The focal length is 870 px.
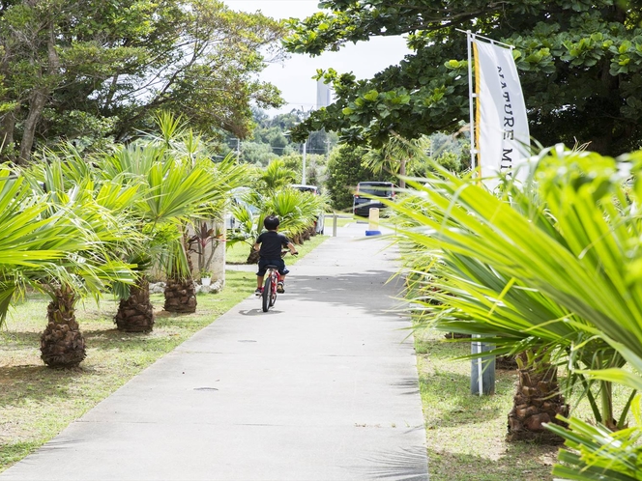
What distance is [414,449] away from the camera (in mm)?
6241

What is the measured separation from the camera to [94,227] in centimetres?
719

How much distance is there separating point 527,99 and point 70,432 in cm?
1208

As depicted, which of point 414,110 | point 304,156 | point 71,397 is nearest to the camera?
point 71,397

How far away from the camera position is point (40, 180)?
9.21 metres

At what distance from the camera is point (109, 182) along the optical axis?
8.49 m

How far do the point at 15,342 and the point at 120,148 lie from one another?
2.80m

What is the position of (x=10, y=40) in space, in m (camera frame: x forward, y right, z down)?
(17.70, -6.35, -4.10)

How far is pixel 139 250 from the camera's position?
34.4 ft

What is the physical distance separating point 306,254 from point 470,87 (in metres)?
18.7

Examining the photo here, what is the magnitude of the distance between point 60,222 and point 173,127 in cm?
653

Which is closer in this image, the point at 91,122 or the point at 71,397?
the point at 71,397

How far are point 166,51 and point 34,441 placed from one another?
16.5 meters

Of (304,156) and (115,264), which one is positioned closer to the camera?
(115,264)

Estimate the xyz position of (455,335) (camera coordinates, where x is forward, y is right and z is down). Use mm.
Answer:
(11549, 1771, 1252)

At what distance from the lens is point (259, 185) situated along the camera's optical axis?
2721 cm

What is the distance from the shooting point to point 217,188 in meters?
12.5

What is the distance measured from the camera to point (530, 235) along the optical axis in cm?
239

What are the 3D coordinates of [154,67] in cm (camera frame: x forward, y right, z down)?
(2145, -411, -428)

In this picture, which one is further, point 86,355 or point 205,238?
point 205,238

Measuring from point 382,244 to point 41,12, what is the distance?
19.1m

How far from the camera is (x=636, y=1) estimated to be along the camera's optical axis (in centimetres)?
1576

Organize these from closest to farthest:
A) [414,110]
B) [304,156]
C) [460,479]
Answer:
[460,479] < [414,110] < [304,156]
